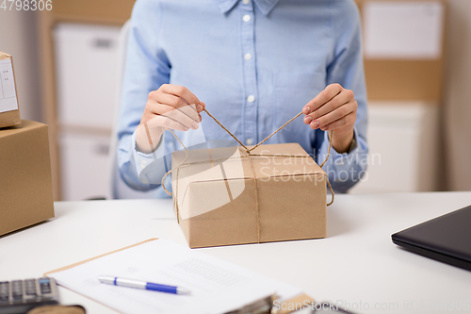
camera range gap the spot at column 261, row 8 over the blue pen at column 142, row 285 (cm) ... 41
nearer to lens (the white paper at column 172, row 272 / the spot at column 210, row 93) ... white paper at column 172, row 272
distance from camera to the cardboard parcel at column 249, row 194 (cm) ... 86
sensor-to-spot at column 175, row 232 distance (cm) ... 92
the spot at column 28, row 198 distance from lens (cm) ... 93
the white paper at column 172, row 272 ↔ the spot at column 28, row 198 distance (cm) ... 26
